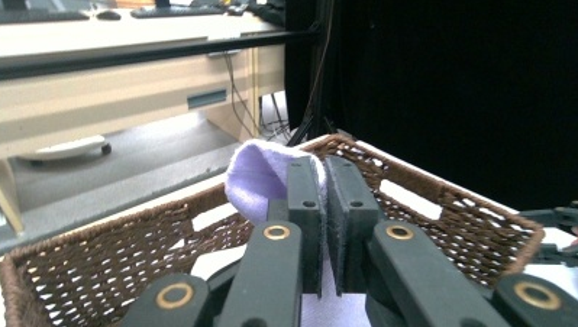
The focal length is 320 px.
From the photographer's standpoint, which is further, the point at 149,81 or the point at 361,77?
the point at 361,77

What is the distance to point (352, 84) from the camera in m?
1.65

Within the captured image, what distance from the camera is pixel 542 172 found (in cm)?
107.0

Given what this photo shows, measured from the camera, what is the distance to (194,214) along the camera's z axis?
339 millimetres

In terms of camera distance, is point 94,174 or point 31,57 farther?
point 94,174

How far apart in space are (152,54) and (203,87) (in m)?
0.48

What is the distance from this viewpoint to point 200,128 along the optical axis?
7.009 feet

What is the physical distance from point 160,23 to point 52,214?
3.173ft

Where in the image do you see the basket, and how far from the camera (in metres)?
(123, 236), 0.296 metres

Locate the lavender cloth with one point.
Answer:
[257, 183]

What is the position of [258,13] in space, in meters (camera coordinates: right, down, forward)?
(-0.156, -0.766, 1.603)

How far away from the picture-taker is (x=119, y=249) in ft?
0.98

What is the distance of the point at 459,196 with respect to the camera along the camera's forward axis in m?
0.34

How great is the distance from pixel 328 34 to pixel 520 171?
966 mm

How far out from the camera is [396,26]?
54.10 inches

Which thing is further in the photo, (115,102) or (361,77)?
(361,77)

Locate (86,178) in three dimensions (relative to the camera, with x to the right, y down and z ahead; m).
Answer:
(-1.051, 0.079, 1.607)

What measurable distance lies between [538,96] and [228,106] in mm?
1478

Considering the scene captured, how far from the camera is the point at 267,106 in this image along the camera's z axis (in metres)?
1.88
